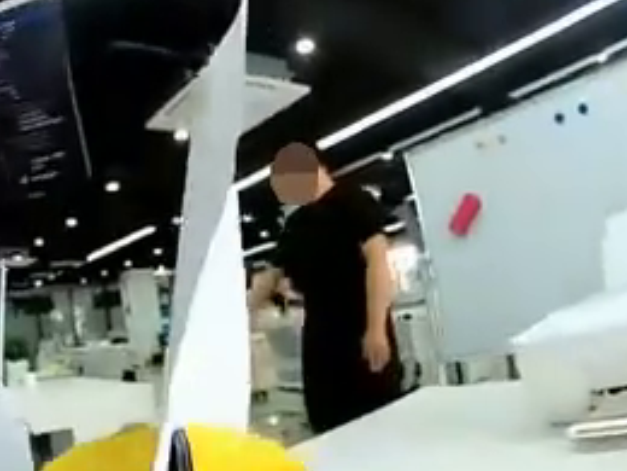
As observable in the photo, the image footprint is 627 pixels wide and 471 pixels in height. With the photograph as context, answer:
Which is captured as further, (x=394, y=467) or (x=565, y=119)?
(x=565, y=119)

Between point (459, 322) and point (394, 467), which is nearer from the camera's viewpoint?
point (394, 467)

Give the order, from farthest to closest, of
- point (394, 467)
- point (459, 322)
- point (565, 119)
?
point (459, 322) → point (565, 119) → point (394, 467)

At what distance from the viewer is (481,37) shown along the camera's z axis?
3.77 metres

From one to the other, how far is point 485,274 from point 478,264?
3.3cm

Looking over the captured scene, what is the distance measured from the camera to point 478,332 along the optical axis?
1308mm

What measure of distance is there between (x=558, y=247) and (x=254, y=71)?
8.346 feet

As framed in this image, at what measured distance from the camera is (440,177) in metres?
1.38

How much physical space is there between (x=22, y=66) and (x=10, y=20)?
9.0 cm

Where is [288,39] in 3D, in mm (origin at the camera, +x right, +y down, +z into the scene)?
(-131, -1346, 3349)

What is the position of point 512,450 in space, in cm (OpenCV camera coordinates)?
(29.5, 29.4, 62.9)

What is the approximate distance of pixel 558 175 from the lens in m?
1.15

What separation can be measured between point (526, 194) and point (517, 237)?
0.359 feet

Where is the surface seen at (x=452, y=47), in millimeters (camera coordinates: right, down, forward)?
(1200, -1468, 3844)

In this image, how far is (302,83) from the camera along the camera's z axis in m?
3.86

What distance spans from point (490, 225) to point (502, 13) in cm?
291.3

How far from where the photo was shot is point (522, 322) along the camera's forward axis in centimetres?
122.4

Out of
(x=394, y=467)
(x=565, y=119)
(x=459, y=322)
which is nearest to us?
(x=394, y=467)

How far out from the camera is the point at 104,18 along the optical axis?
2.65 metres

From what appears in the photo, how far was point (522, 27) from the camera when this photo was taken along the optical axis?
3.69m

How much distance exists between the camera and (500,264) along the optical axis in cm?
126.5

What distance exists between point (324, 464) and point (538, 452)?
1.096 ft
